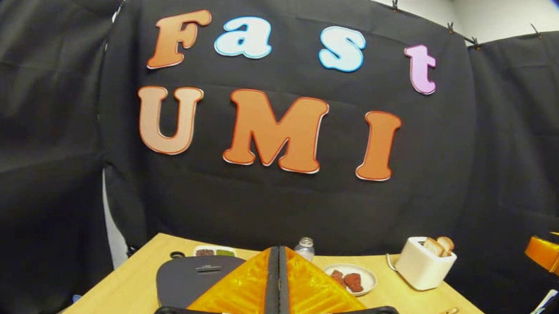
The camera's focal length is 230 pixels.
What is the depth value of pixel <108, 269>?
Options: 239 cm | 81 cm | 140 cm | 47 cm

81 cm

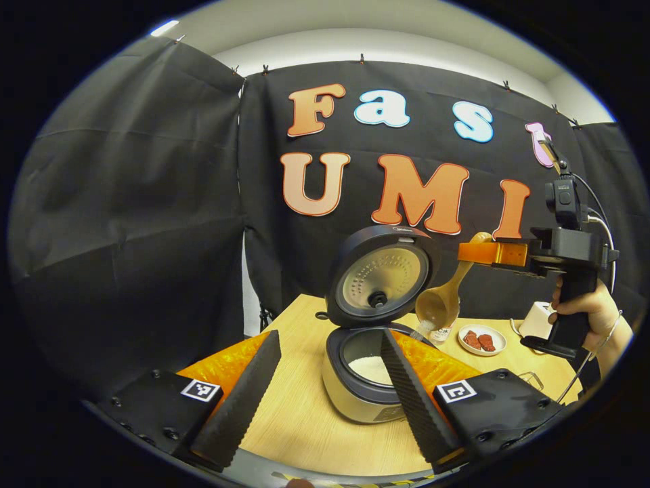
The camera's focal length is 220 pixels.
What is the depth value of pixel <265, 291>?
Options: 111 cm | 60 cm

111 cm

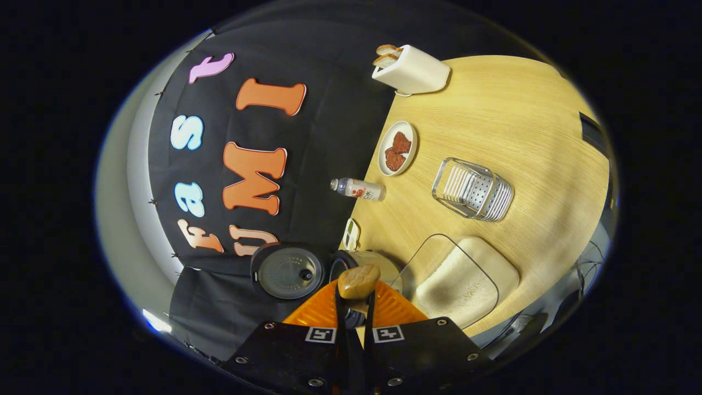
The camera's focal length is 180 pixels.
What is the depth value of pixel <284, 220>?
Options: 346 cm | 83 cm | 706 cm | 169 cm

83 cm

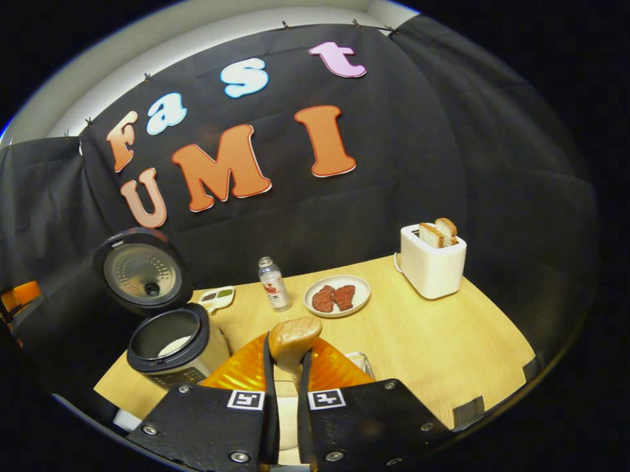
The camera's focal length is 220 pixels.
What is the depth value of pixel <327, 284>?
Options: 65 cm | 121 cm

65 cm

